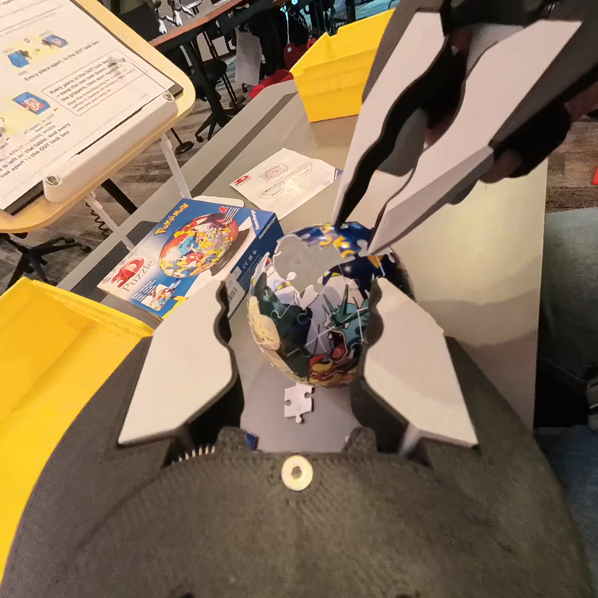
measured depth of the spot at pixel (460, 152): 10.5 cm
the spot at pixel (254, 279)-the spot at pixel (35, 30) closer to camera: the spot at pixel (254, 279)
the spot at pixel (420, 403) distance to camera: 6.5 cm
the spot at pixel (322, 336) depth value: 14.3 cm
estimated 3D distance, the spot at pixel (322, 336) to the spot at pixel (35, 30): 52.2 cm
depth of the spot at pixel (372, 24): 54.8 cm
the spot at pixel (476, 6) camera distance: 10.8 cm
